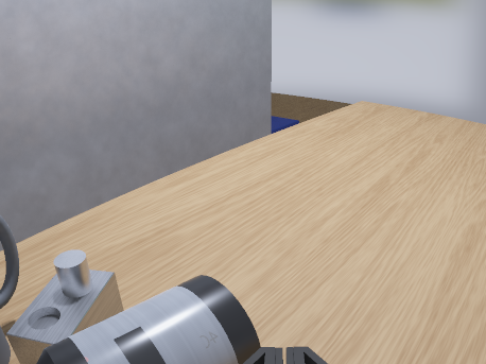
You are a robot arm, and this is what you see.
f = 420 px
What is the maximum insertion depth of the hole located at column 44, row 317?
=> about 0.6 cm
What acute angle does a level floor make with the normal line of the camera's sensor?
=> about 22°
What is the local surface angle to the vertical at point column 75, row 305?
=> about 90°
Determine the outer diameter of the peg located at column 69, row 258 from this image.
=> about 2.0 cm
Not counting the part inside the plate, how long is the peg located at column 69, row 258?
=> about 2.1 cm
